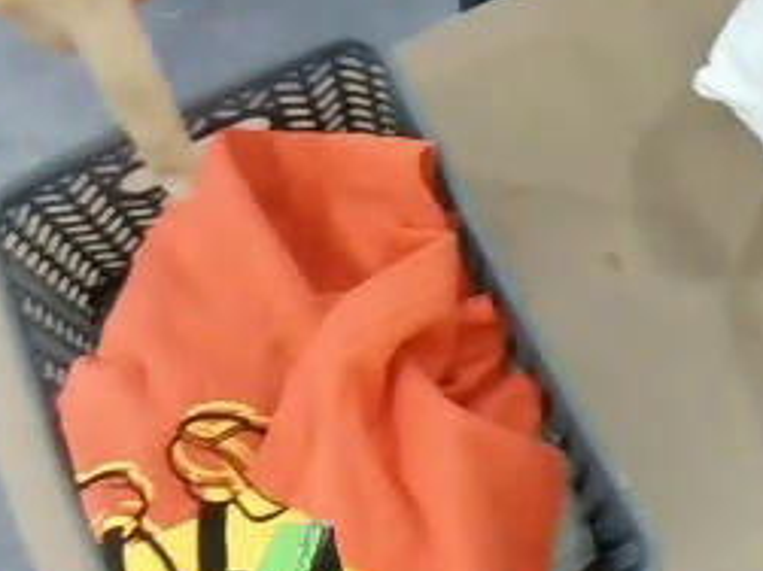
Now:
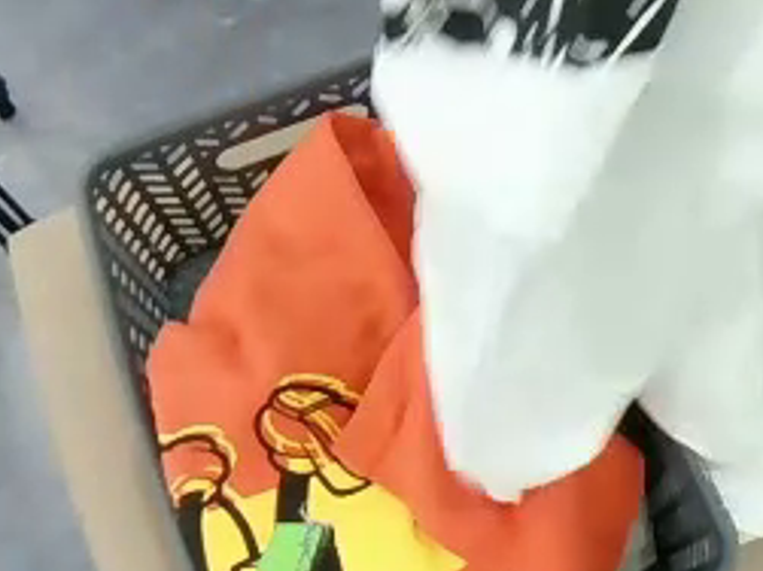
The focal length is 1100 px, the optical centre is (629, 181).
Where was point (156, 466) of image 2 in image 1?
[77, 503]
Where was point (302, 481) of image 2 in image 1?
[220, 509]
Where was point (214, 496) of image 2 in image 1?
[134, 531]
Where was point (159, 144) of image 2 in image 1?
[60, 175]
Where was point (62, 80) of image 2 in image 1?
[15, 89]
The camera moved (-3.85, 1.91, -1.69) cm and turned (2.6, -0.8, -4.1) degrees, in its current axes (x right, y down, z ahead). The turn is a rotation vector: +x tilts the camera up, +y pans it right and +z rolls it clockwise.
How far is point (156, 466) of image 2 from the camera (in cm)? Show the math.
Same point in image 1: (77, 503)
Lens distortion: too large to triangulate
Depth by eye: about 43.5 cm
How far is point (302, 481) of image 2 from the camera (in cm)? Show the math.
Same point in image 1: (220, 509)
Lens distortion: too large to triangulate
Depth by eye: about 45.0 cm
